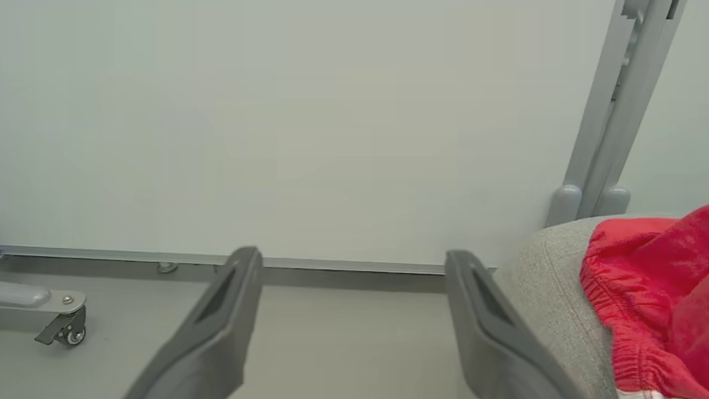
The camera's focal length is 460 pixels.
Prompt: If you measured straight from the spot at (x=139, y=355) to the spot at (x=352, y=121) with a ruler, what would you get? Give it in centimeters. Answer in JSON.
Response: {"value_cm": 47.8}

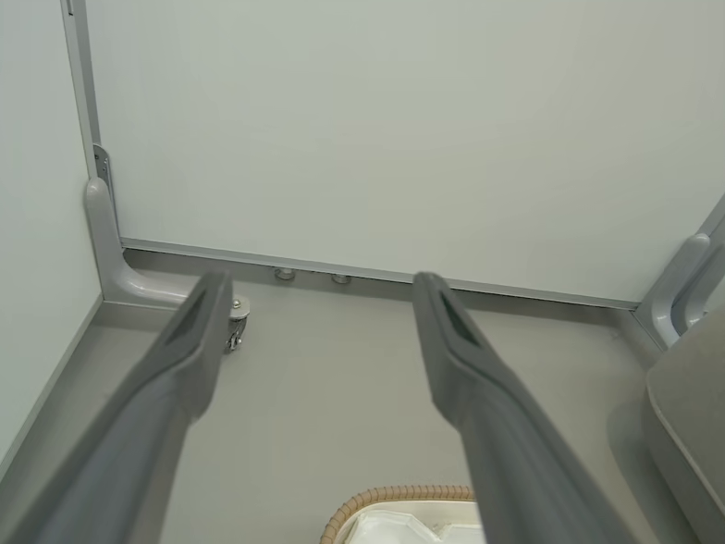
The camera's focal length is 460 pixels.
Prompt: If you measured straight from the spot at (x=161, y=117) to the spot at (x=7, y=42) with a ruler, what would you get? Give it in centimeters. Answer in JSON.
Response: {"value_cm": 26.2}

